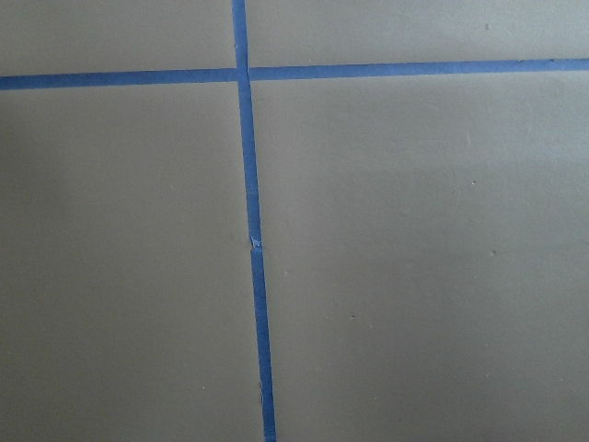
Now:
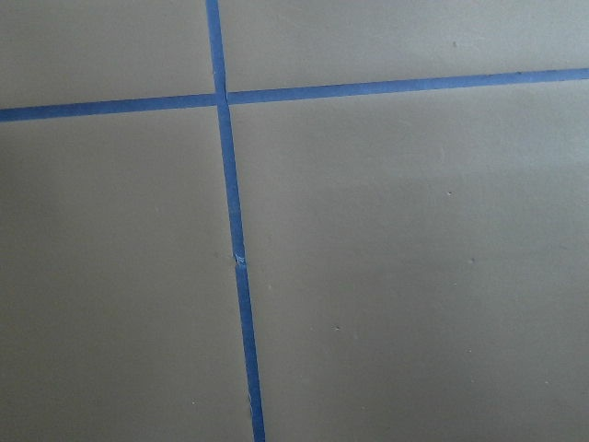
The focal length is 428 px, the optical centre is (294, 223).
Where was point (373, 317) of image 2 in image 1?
[389, 306]
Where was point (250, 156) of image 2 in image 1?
[270, 135]
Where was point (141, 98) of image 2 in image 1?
[159, 70]
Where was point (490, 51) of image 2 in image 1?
[522, 35]
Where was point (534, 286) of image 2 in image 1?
[554, 281]
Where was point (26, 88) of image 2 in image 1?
[38, 55]
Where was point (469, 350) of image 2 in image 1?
[485, 344]
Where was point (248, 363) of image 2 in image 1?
[260, 349]
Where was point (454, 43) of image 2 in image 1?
[486, 26]
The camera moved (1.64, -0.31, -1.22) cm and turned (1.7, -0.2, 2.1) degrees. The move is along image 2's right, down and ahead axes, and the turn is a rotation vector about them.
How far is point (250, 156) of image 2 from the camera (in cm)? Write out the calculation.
In image 1: (270, 135)
Lens distortion: small
With the camera's turn undone = (270, 135) rotated by (-1.7, 0.2, -2.1) degrees = (269, 149)
Shift in x = 269 - 250 = 19 px
Pixels from centre = 269 - 294 = -25 px
Depth = (focal length × move right - pixels from centre × move ahead) / shift = (428 × 1.64 - (-25) × (-1.22)) / 19 = (701.92 - 30.5) / 19 = 671.42 / 19 = 35.3 cm
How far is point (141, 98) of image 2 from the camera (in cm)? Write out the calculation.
In image 1: (159, 70)
Lens distortion: small
With the camera's turn undone = (159, 70) rotated by (-1.7, 0.2, -2.1) degrees = (157, 89)
Shift in x = 157 - 141 = 16 px
Pixels from centre = 157 - 294 = -137 px
Depth = (focal length × move right - pixels from centre × move ahead) / shift = (428 × 1.64 - (-137) × (-1.22)) / 16 = (701.92 - 167.14) / 16 = 534.78 / 16 = 33.4 cm
